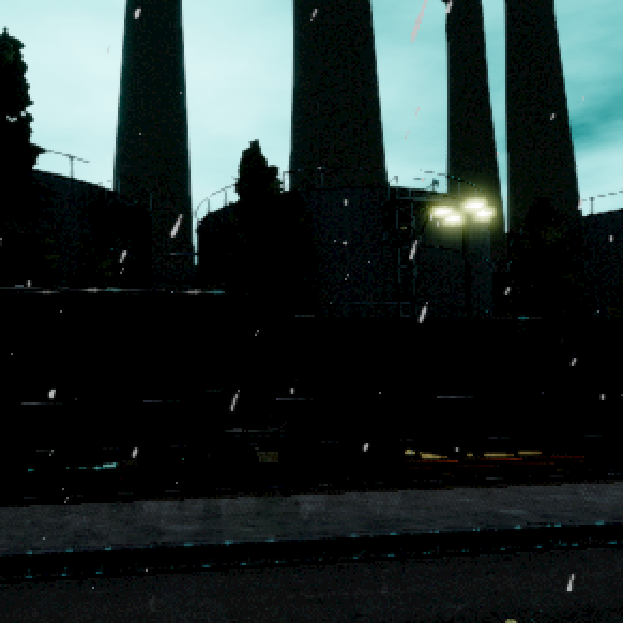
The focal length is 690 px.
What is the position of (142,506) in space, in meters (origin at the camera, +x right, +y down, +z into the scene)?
(-3.45, 3.99, 13.73)

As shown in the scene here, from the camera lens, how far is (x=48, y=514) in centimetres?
1270

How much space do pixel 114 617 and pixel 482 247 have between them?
3576 cm

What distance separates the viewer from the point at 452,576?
8.74 meters

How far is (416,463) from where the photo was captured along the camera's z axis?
22188mm

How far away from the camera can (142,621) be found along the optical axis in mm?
6943

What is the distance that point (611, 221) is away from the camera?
4236cm

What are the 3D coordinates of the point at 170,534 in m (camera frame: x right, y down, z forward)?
(-2.21, 3.48, 10.51)

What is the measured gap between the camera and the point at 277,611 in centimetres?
729

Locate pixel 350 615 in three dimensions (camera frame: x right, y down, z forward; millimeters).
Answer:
(389, 3191, 7119)

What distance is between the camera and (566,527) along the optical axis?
1080cm

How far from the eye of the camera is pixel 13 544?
32.1ft

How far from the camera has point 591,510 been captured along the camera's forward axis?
12469 millimetres
